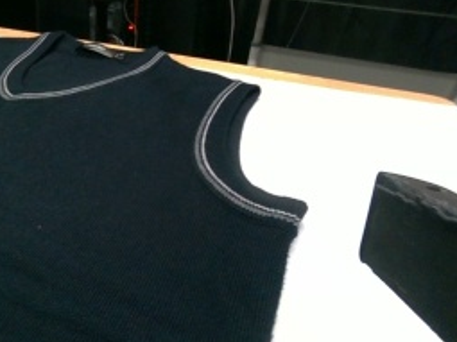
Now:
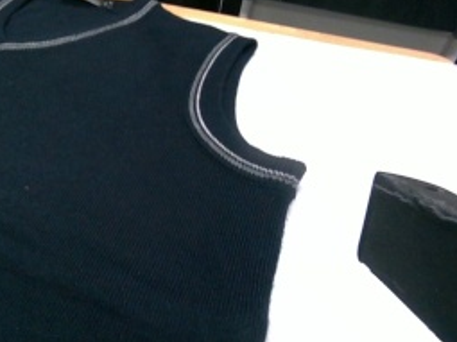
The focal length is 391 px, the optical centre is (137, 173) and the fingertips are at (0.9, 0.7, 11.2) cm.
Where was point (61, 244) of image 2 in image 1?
[71, 280]
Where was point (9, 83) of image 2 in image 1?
[26, 129]
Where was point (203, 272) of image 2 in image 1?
[206, 307]
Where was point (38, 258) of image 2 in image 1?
[48, 294]
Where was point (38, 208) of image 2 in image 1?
[50, 246]
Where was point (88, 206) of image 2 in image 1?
[97, 244]
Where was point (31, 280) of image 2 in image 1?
[41, 314]
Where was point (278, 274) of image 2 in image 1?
[280, 310]
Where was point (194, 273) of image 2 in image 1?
[198, 308]
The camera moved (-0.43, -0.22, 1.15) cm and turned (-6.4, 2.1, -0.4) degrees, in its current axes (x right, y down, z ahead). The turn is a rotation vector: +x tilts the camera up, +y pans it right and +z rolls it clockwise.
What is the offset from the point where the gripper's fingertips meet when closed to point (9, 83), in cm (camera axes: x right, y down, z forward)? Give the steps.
Same point in image 1: (26, 129)
Lens distortion: small
With the camera's turn undone = (26, 129) rotated by (6.4, -2.1, 0.4) degrees = (8, 82)
Parallax in x = 8 - 9 = -1 px, too small to triangulate
Estimated depth ~ 27.2 cm
Right of the camera = (x - centre x) * depth / focal length = (9 - 137) * 27.2 / 391 = -8.9 cm
Down from the camera = (y - centre y) * depth / focal length = (83 - 173) * 27.2 / 391 = -6.3 cm
From the fingertips = (right, down, depth) - fingertips = (-8.9, -6.3, 27.2) - (0.9, 0.7, 11.2) = (-9.8, -7.0, 16.0) cm
Between the fingers? no
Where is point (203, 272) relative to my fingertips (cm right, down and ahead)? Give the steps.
Same point in image 1: (206, 307)
Lens distortion: small
With the camera's turn undone = (206, 307) rotated by (6.4, -2.1, 0.4) degrees = (189, 260)
Parallax in x = 189 - 203 = -14 px
Pixels from centre = 189 - 137 = 52 px
Depth = (focal length * move right - pixels from centre * move ahead) / parallax = (391 * (-0.43) - 52 * 1.15) / (-14) = (-168.13 - 59.8) / (-14) = -227.93 / (-14) = 16.3 cm
Right of the camera = (x - centre x) * depth / focal length = (203 - 137) * 16.3 / 391 = 2.8 cm
Down from the camera = (y - centre y) * depth / focal length = (272 - 173) * 16.3 / 391 = 4.1 cm
From the fingertips = (right, down, depth) - fingertips = (2.8, 4.1, 16.3) - (0.9, 0.7, 11.2) = (1.9, 3.4, 5.1) cm
Between the fingers? no
